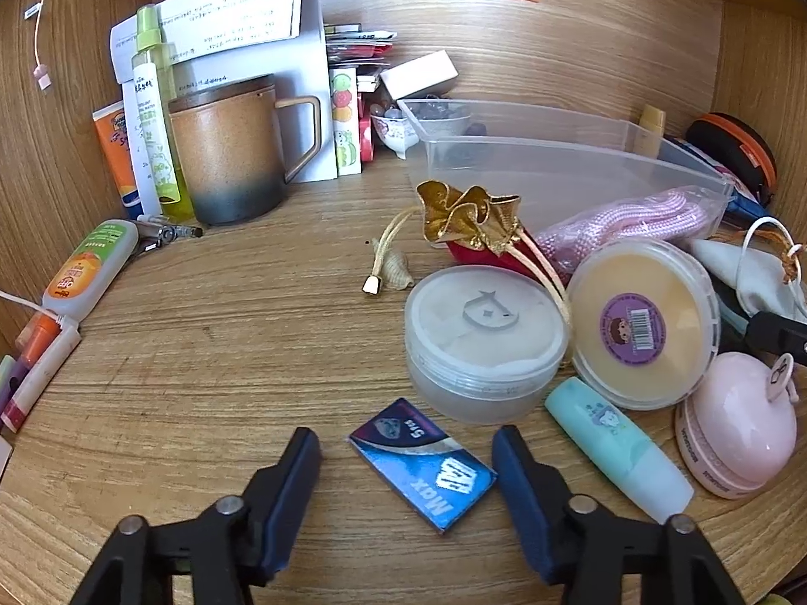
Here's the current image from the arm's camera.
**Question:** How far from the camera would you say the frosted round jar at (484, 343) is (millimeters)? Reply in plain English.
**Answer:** The distance from the camera to the frosted round jar at (484, 343) is 124mm.

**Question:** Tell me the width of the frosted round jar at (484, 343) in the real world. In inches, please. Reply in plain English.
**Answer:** The real-world width of the frosted round jar at (484, 343) is close to 2.4in.

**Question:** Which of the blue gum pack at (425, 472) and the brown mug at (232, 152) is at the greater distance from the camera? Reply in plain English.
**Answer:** Between the blue gum pack at (425, 472) and the brown mug at (232, 152), the greater distance from the camera belongs to the brown mug.

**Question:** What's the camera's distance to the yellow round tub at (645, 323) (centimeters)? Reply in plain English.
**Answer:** The yellow round tub at (645, 323) sits 11.6cm from the camera.

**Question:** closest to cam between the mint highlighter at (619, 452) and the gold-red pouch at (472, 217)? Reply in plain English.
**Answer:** Measured from the camera, the closer of the mint highlighter at (619, 452) and the gold-red pouch at (472, 217) is the mint highlighter.

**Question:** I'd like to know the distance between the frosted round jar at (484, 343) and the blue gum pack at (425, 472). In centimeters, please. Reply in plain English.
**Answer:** A straight line from the frosted round jar at (484, 343) to the blue gum pack at (425, 472) would be 4.9cm long.

